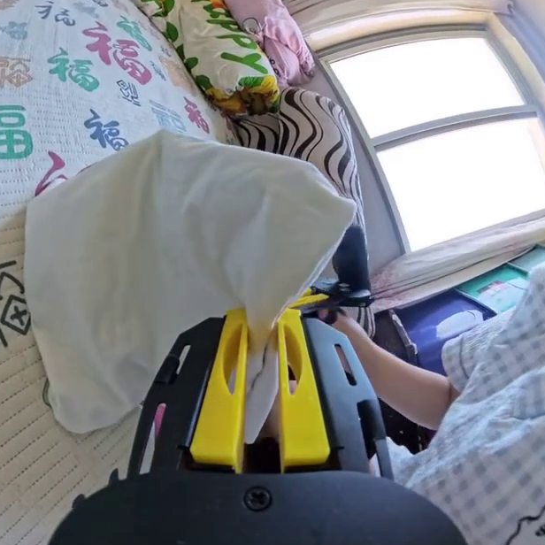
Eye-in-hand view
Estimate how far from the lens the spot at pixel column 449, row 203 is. 117.9 cm.
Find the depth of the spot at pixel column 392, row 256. 117.5 cm.
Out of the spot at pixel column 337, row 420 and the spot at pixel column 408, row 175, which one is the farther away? The spot at pixel column 408, row 175.
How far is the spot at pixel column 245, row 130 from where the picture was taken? 95.3 cm.
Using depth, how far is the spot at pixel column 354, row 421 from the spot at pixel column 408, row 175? 151.4 cm.
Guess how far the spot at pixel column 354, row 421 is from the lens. 6.4 cm.
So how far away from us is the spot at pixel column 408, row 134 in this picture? 118.9 cm.
